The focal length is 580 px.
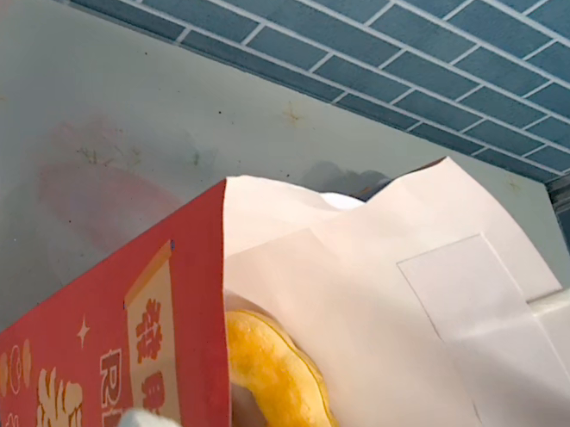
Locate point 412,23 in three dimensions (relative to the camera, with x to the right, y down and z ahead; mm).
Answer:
(122, -182, 633)

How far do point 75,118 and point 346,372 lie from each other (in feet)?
1.06

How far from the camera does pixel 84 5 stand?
1.723 feet

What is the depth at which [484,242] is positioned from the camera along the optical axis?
23.8 centimetres

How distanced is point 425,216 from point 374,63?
472mm

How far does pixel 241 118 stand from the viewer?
2.048 ft

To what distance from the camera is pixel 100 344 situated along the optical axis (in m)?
0.14

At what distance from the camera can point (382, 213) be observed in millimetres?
231

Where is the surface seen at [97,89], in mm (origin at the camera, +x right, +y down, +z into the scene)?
(-173, -105, 506)

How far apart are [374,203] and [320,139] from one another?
1.576 feet

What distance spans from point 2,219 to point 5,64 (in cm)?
13.6

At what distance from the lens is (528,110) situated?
80.2cm

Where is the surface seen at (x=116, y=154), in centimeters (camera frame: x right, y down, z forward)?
(-15.0, -4.7, 49.5)

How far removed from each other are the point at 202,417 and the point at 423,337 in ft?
0.52

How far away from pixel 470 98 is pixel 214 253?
707 mm

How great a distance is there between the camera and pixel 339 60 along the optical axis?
2.173 ft

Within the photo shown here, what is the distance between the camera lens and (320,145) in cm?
70.0

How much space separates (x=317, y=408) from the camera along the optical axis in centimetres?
27.4
